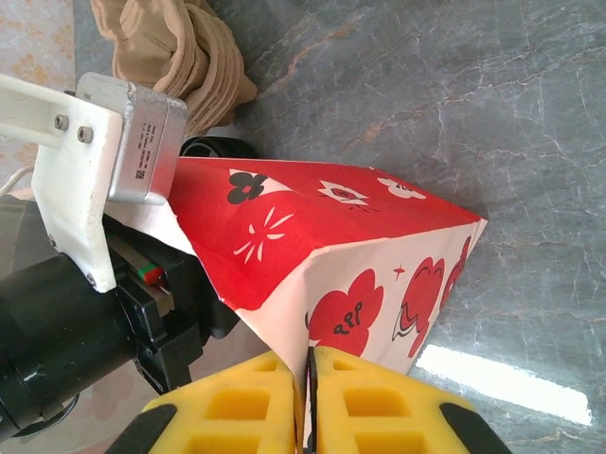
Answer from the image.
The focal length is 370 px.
Report the depth value at point (525,59). 26.4 cm
How much deeper does point (535,391) sit in the image than point (337,323)? 16.8 cm
How far off is point (448,299) from whoever took this picture? 31.0 cm
Checking: how far is point (125,269) from my camera right now? 14.8 cm
Let me know the depth of point (391,77). 32.0 cm
